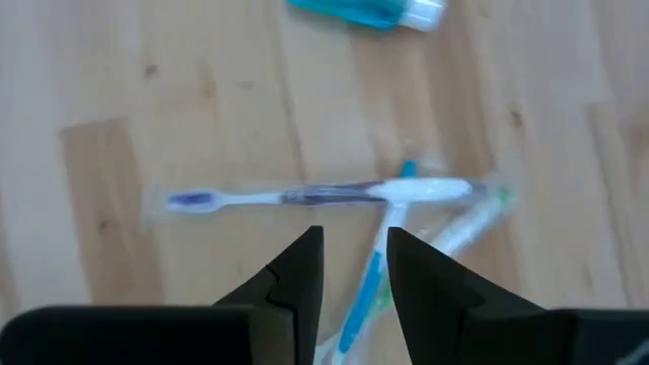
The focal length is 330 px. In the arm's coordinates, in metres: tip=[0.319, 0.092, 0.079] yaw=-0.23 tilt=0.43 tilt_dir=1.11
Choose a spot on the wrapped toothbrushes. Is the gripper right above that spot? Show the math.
Wrapped toothbrushes: at (335, 193)
Where the gripper would land: (325, 222)
Offset right in the picture ~ 0.005 m
Offset up in the picture ~ 0.019 m
Picture right, in the arm's axes = (cos(yaw), sin(yaw)) = (cos(-0.23), sin(-0.23)) = (0.974, -0.228)
Picture up, in the arm's axes = (-sin(yaw), cos(yaw)) = (0.228, 0.974)
Move = offset right * picture right + offset up * picture up = 0.005 * (0.974, -0.228) + 0.019 * (0.228, 0.974) = (0.009, 0.017) m
New position = tip + move = (0.319, 0.092) + (0.009, 0.017) = (0.328, 0.109) m
Distance to move = sqrt(0.009**2 + 0.017**2) = 0.019 m
Lined up (within 0.02 m)? 0.019 < 0.02, so yes
